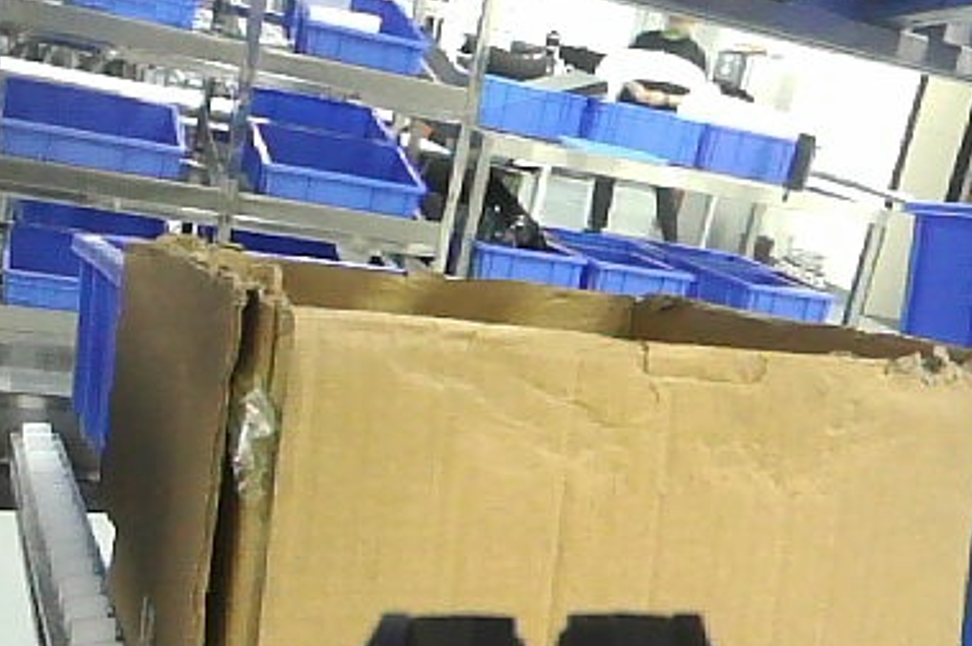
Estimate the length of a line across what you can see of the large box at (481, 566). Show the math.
Actual size: about 39.1 cm
Edge pixels: (115, 522), (963, 624)
Apparent size = sqrt((963 - 115)^2 + (624 - 522)^2) = 854 px
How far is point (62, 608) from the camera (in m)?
0.656
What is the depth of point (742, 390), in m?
0.492
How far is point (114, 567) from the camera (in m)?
0.659
